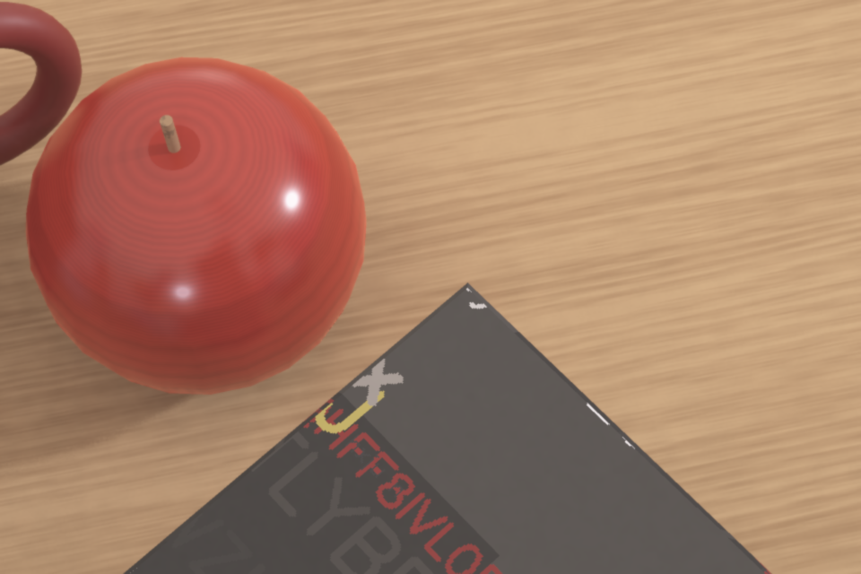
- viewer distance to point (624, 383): 39.0 cm.
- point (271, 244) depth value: 34.2 cm.
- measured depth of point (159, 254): 33.8 cm.
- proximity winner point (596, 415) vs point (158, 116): Point (596, 415).
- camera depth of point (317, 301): 35.4 cm.
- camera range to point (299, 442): 20.0 cm.
